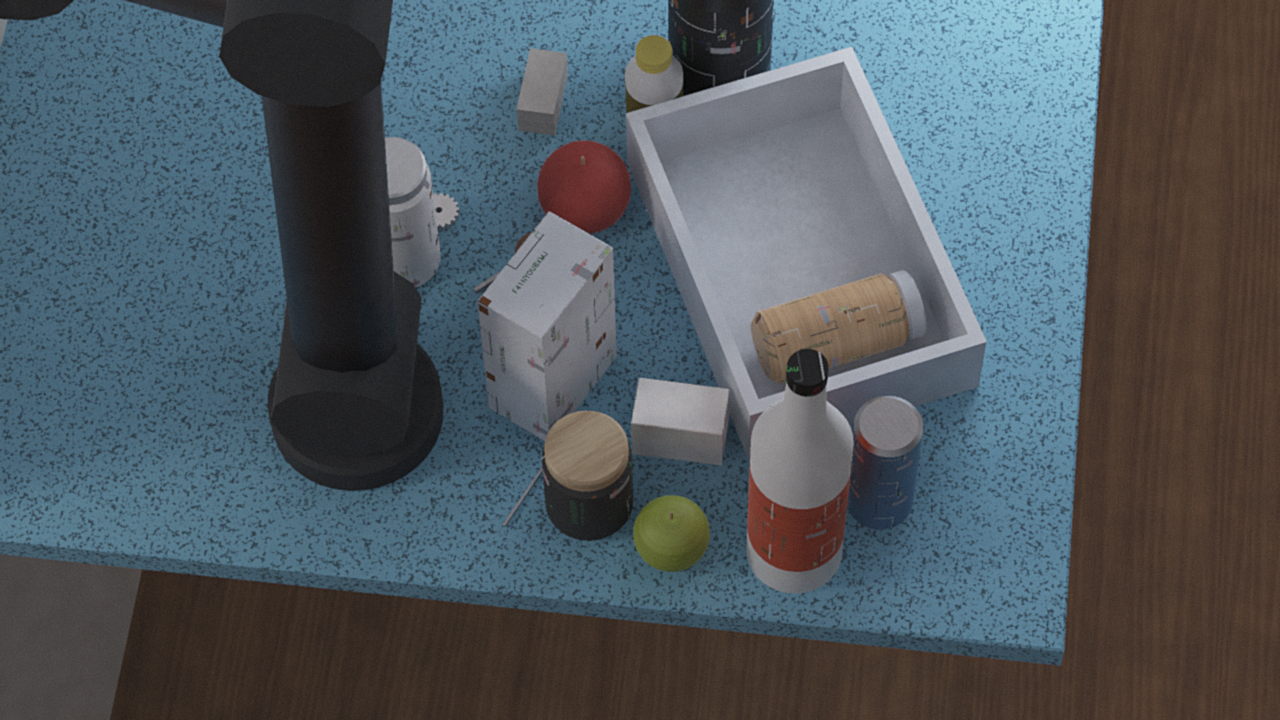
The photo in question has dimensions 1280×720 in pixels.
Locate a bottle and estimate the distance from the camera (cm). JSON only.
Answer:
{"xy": [799, 482], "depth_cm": 236.0}

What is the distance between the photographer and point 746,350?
2.628m

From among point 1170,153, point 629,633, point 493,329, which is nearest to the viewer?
point 493,329

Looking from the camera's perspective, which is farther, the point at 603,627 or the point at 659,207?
the point at 603,627

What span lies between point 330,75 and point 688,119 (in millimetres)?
653

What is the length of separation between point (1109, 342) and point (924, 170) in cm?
103.0

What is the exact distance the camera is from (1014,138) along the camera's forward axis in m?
2.729

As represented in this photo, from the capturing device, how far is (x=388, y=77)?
9.074 feet

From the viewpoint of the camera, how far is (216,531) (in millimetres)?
2557

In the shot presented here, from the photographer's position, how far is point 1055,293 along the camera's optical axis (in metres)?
2.655

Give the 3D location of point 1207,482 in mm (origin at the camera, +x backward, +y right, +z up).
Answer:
(-3601, 637, -138)

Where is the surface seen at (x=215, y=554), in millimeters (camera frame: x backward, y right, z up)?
(-2547, -337, -154)

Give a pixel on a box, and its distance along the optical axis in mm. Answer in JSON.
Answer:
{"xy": [680, 421], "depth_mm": 2540}

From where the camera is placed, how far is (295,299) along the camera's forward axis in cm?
238.6

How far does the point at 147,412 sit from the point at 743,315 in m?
0.494

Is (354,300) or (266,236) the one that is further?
(266,236)

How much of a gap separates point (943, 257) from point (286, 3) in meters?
0.752

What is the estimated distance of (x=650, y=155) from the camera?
2636 millimetres

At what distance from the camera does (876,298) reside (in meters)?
2.580
